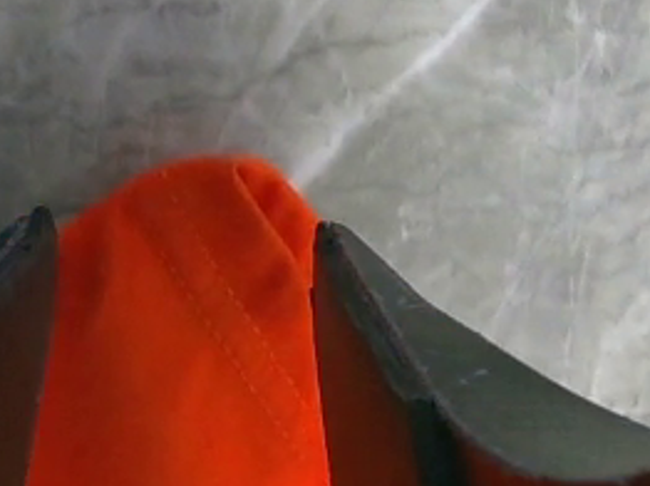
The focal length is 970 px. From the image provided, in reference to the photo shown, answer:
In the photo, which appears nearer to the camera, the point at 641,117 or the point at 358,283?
the point at 358,283

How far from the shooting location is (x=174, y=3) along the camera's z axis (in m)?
0.152

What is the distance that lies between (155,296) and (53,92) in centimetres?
3.9

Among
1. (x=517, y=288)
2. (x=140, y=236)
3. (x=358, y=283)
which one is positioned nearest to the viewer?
(x=358, y=283)

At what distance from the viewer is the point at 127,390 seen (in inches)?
6.60

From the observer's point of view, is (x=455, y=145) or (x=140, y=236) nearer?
(x=140, y=236)

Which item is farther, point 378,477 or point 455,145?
point 455,145

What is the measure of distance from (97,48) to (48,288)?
0.038m

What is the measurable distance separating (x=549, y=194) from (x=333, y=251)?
0.085 metres

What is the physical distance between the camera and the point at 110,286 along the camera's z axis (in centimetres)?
16.0

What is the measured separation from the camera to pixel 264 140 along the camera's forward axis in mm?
168

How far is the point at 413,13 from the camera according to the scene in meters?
0.175

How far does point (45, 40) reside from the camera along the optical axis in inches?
5.68

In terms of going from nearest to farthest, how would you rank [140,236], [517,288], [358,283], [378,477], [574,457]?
[574,457], [378,477], [358,283], [140,236], [517,288]

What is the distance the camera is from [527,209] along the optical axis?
0.202 metres

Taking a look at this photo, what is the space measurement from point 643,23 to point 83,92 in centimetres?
11.7

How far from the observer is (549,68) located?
19.4 cm

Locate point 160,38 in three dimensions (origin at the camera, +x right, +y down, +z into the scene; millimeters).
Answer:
(-27, -33, 153)

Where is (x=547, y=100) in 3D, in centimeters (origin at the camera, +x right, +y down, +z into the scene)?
(4.4, -2.9, 19.6)

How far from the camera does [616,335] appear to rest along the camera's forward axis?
0.744ft

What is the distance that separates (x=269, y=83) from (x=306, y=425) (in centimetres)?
6.6

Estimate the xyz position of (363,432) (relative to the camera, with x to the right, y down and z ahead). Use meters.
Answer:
(0.004, 0.019, 0.104)

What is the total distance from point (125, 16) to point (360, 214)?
5.9 cm
